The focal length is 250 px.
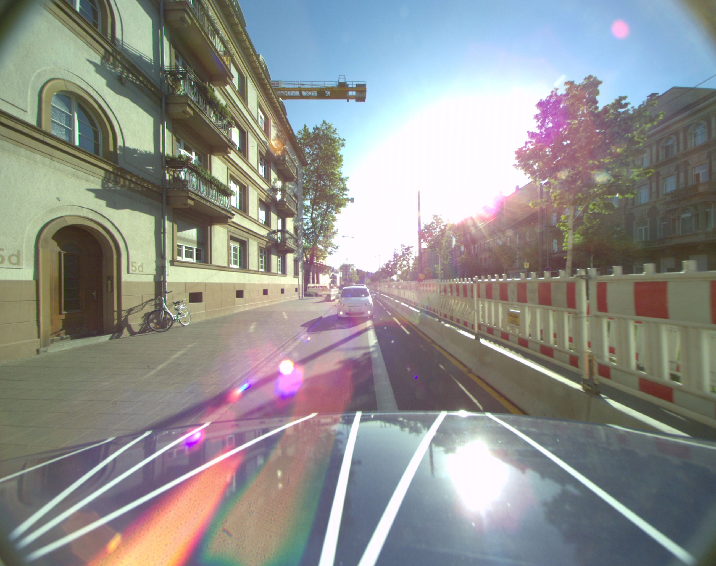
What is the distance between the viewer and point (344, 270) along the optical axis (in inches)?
2097

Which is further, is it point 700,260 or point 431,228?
point 700,260

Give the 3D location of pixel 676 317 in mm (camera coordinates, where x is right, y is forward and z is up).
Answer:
(1958, 1551, -196)

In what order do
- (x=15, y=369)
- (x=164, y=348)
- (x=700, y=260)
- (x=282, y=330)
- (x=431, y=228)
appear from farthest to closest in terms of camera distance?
(x=700, y=260) → (x=431, y=228) → (x=282, y=330) → (x=164, y=348) → (x=15, y=369)

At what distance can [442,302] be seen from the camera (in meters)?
6.11

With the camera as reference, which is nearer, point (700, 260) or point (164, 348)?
point (164, 348)

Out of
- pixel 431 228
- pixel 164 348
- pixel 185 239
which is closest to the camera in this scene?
pixel 164 348

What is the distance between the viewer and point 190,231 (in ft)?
33.3

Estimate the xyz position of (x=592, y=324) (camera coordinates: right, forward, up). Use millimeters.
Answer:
(1985, 2137, -330)

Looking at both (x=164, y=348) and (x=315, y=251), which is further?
(x=315, y=251)

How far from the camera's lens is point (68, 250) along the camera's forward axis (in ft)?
19.9

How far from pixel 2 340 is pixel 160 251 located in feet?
13.8

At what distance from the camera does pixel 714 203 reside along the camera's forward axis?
20.6 meters

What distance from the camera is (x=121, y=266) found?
7065 millimetres

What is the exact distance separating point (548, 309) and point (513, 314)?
0.62 metres

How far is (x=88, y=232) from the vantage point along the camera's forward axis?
20.4 feet

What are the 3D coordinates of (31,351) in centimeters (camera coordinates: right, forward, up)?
(-668, 513, -134)

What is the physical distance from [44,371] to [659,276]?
40729mm

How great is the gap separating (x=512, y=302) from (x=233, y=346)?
21.4ft

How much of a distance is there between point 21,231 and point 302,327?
706 cm

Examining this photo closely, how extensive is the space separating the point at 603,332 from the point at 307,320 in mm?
10459

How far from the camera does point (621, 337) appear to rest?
6.21 ft

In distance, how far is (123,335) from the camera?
7053mm
